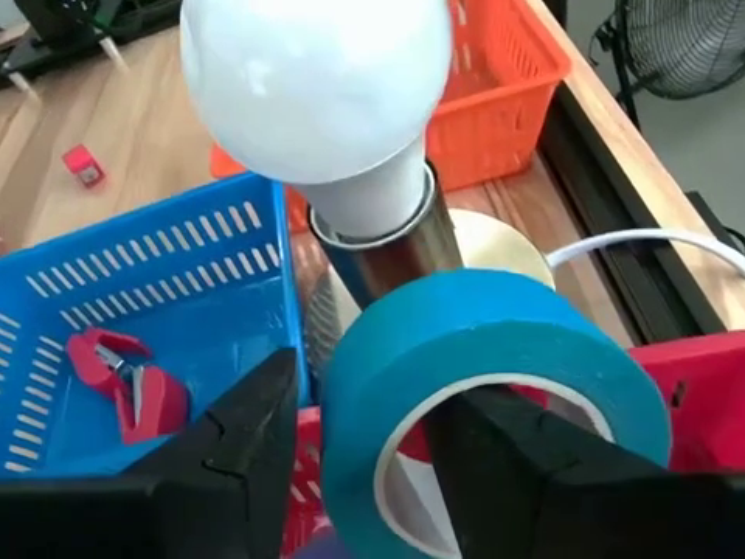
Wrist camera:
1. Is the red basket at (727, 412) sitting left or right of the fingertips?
right
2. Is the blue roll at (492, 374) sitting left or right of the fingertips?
right
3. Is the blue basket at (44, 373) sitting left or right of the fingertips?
left
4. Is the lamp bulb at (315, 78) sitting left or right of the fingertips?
left
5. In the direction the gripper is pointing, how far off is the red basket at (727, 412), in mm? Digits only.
12
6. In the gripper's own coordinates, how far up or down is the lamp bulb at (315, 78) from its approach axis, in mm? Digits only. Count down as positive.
-58
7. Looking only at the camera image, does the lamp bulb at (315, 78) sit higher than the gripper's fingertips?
yes
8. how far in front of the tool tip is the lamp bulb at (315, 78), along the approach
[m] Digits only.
0.006
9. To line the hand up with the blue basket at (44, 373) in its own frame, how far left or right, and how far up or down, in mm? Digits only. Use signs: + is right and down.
(-142, 71)
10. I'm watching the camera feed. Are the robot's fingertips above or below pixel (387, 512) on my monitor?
above
